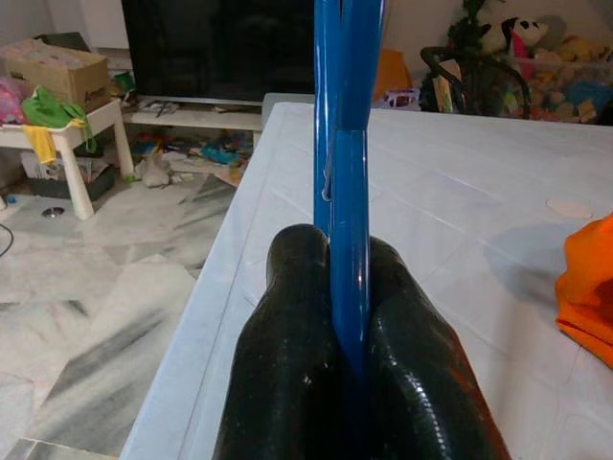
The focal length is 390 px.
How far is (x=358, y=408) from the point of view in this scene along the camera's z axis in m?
0.064

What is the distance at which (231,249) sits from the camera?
0.336 metres

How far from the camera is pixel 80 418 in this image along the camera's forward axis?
0.942m

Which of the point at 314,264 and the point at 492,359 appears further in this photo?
the point at 492,359

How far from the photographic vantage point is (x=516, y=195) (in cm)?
47.5

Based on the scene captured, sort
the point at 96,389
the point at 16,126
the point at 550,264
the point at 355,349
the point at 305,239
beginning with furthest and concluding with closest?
the point at 16,126 → the point at 96,389 → the point at 550,264 → the point at 305,239 → the point at 355,349

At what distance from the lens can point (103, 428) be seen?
0.920 m

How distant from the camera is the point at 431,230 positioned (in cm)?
38.6

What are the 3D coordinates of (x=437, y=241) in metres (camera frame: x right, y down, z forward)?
(0.120, 0.011, 0.371)

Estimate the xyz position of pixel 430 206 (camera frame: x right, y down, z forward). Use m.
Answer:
(0.133, -0.025, 0.432)

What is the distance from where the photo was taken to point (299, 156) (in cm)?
53.1

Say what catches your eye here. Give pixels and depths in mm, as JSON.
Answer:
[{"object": "blue bars", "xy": [347, 172], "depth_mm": 74}]

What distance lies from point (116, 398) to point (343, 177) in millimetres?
1125

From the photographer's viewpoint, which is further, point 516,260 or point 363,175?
point 516,260

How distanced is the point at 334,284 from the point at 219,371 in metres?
0.188

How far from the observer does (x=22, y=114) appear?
144.9 cm

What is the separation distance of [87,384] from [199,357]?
38.88 inches

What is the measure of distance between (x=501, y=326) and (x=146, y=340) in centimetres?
109.1
